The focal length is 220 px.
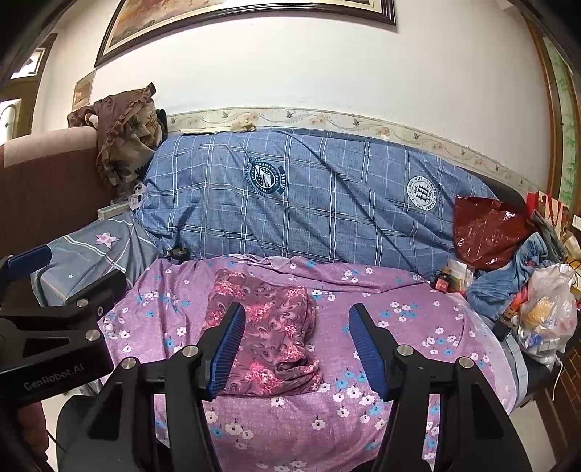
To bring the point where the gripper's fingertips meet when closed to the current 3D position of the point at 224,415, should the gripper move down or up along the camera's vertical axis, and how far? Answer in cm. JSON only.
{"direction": "down", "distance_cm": 23.0}

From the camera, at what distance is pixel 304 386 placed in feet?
1.014

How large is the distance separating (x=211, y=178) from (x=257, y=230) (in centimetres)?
24.6

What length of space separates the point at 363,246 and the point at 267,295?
354 mm

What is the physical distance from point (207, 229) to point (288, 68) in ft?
2.607

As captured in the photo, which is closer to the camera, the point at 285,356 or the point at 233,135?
the point at 285,356

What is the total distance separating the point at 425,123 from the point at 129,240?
51.74 inches

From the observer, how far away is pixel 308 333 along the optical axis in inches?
16.28

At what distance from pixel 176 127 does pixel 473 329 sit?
1.414m

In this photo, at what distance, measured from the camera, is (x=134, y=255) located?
566 millimetres

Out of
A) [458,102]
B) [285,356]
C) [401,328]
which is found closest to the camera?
[285,356]

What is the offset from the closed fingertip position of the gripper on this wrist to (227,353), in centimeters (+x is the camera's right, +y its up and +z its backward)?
(-2.9, -0.7, 4.7)

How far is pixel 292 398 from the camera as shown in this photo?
30.5cm

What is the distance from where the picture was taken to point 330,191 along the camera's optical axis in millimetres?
679

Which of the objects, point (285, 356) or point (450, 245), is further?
point (450, 245)

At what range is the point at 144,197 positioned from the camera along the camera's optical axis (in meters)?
0.698

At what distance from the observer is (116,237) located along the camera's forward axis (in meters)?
0.553

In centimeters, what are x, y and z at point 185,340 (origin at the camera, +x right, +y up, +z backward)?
(-21.2, -17.9, -37.0)

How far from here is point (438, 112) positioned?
30.57 inches

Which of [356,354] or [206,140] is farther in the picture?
[206,140]

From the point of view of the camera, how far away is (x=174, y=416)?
4.3 centimetres

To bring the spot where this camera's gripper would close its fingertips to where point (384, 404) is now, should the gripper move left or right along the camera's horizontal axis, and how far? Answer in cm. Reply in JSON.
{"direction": "right", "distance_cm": 15.1}

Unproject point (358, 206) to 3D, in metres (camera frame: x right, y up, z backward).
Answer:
(0.201, 0.133, -0.673)

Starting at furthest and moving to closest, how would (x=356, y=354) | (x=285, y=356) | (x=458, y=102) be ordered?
(x=458, y=102), (x=356, y=354), (x=285, y=356)

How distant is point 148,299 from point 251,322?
0.287 metres

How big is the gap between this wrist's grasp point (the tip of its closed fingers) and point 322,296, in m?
0.453

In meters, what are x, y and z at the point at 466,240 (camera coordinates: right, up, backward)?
(0.597, 0.029, -0.606)
